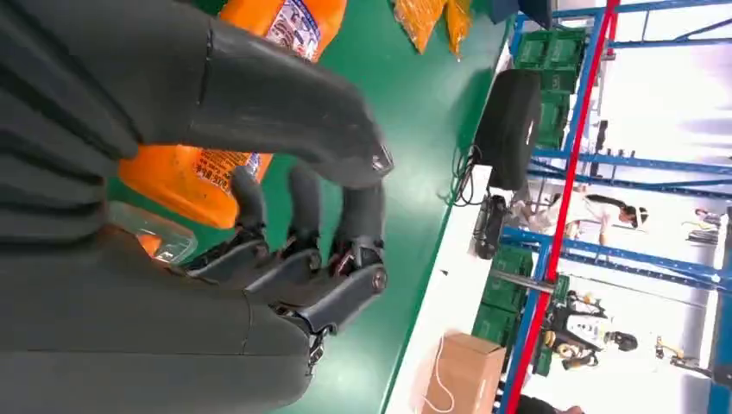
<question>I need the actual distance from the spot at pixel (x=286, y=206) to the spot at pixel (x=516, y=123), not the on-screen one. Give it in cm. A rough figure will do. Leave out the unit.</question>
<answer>65</answer>
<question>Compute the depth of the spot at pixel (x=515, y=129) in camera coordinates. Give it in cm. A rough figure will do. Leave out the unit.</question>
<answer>84</answer>
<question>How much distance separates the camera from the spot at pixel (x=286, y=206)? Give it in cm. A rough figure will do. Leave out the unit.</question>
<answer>38</answer>
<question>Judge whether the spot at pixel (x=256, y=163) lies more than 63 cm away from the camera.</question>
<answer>Nope</answer>
